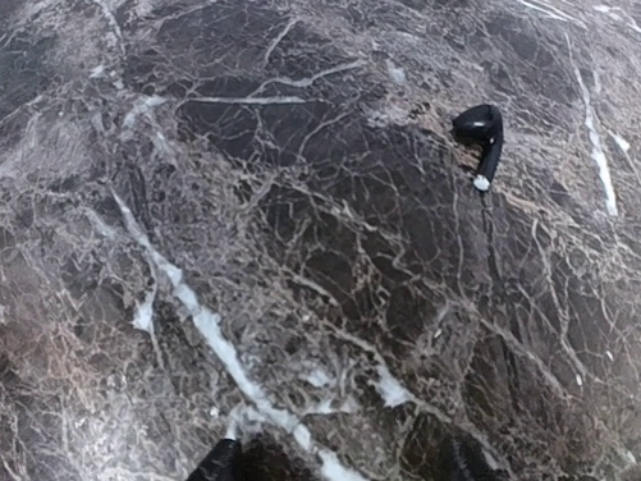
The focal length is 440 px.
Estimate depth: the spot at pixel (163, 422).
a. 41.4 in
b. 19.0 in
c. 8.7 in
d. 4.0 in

d

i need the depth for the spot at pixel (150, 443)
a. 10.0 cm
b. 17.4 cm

a

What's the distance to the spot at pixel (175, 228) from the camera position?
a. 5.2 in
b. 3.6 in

a

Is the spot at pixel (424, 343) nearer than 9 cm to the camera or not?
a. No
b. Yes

a

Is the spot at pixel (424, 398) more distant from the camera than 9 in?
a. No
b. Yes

a

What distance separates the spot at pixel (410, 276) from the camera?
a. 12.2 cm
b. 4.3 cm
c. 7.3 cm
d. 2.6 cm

a

